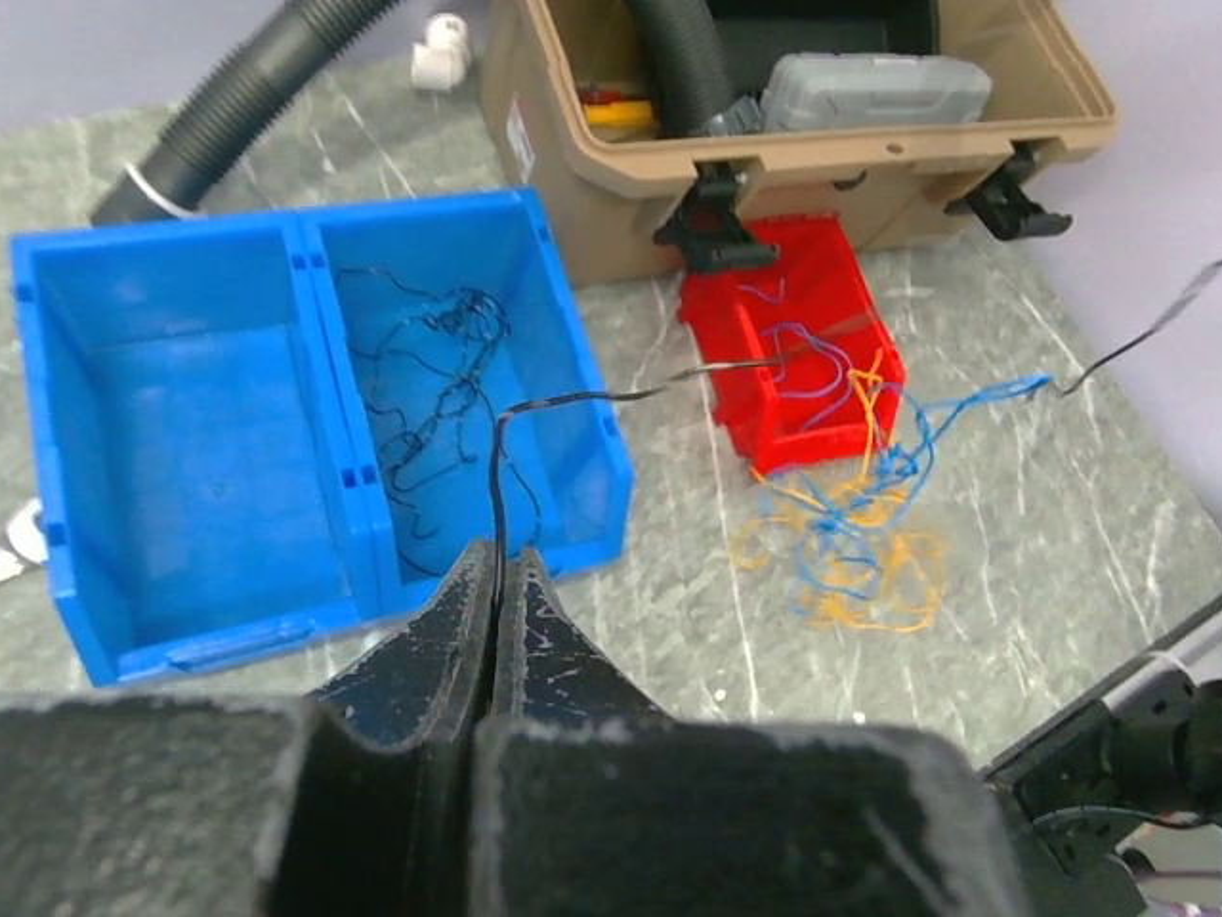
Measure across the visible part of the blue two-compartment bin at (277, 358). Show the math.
Real span ≈ 24.4 cm
Edges: (292, 213), (345, 632)
Apparent span = √((345 - 292)² + (632 - 213)²) = 422 px
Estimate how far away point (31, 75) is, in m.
0.557
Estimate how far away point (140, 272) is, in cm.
47.9
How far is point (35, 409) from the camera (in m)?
0.407
